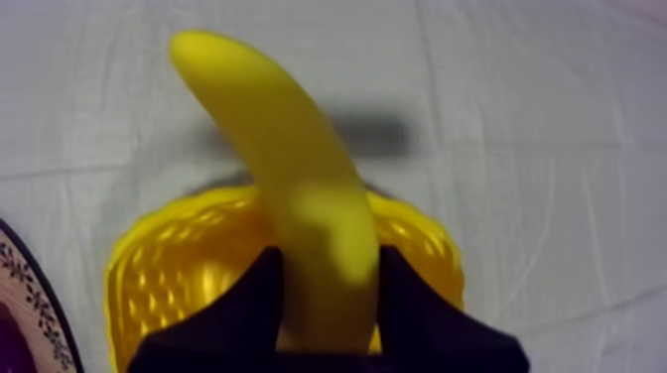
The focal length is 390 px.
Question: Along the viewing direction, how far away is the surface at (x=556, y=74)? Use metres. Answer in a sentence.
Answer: I'd estimate 0.343 m.

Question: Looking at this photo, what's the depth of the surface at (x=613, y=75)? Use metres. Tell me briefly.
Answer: Roughly 0.363 m.

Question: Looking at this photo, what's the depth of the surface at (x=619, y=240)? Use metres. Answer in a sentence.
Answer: I'd estimate 0.339 m.

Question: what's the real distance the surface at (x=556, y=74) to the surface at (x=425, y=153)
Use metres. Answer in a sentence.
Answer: I get 0.181 m.

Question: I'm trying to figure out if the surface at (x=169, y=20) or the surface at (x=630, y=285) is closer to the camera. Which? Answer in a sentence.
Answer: The closer one is the surface at (x=169, y=20).

